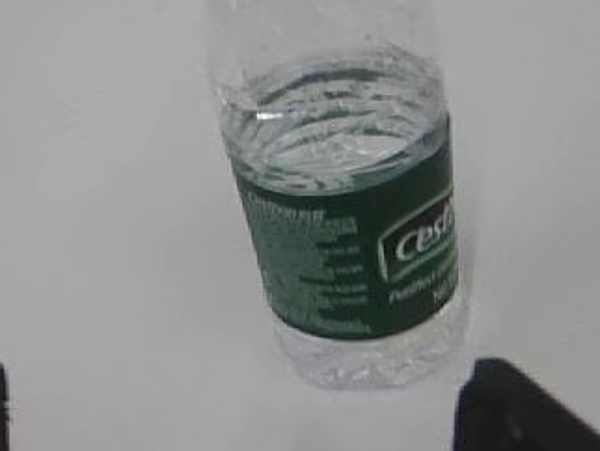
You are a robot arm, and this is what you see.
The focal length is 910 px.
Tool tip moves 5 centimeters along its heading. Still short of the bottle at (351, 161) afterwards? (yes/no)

yes

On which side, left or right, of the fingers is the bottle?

right

